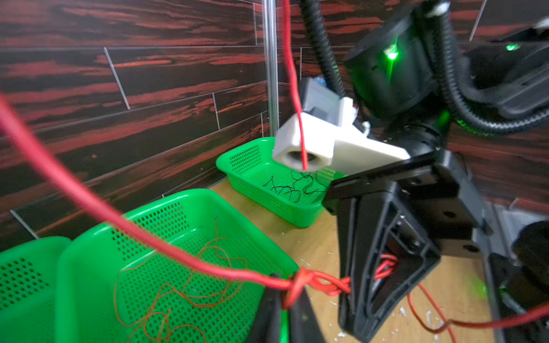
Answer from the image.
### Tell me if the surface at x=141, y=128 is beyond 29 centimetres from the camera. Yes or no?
yes

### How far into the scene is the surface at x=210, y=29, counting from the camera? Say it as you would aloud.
fifty-two centimetres

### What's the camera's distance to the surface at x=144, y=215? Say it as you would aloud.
thirty-nine centimetres

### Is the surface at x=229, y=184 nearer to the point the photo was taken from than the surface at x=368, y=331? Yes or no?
no

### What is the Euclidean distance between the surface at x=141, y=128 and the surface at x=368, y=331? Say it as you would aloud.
fifty-five centimetres

